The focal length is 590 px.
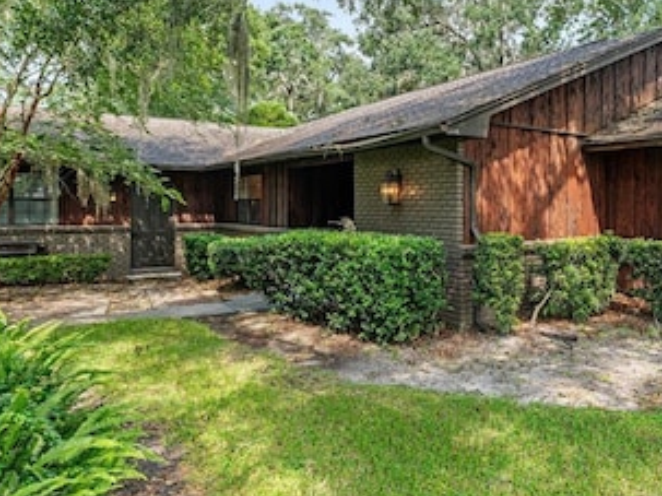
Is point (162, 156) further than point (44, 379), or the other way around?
point (162, 156)

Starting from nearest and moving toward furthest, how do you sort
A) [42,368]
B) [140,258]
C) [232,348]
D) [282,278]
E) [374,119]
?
[42,368] → [232,348] → [282,278] → [374,119] → [140,258]

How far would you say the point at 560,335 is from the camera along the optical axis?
24.1ft

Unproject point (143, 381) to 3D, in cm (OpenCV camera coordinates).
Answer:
(-180, 130, 636)

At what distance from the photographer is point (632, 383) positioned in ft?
17.7

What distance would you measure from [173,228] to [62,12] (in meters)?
9.71

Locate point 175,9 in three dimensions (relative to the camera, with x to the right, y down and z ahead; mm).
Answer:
(-1557, -2499, 6313)

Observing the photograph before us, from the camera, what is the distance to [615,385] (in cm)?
538

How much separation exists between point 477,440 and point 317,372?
93.8 inches

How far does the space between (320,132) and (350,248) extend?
234 inches

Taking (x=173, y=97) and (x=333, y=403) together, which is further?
(x=173, y=97)

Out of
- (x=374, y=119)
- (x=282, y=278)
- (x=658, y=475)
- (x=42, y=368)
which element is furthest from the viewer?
(x=374, y=119)

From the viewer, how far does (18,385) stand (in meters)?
4.28

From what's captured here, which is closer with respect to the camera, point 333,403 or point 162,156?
point 333,403

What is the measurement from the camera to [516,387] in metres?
5.51

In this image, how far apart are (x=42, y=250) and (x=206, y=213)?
3827 millimetres

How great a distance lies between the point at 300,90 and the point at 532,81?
1228 inches

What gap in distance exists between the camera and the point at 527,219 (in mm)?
8371

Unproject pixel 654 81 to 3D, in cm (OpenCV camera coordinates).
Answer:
(579, -297, 954)

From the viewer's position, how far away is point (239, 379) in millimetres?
6228

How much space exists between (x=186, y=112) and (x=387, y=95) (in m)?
15.9

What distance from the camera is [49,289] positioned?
13693 mm

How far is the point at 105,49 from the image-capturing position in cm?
707
